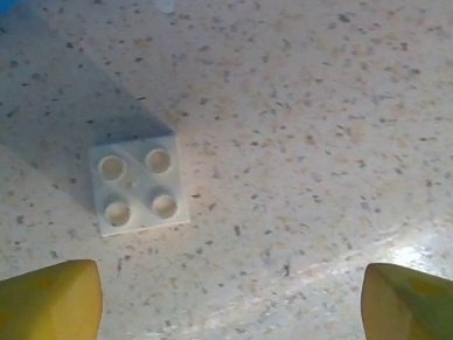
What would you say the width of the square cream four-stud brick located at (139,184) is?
Approx. 3.0 centimeters
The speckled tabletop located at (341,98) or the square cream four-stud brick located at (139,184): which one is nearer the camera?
The square cream four-stud brick
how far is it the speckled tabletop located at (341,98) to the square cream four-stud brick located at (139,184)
Approx. 8.9 centimeters
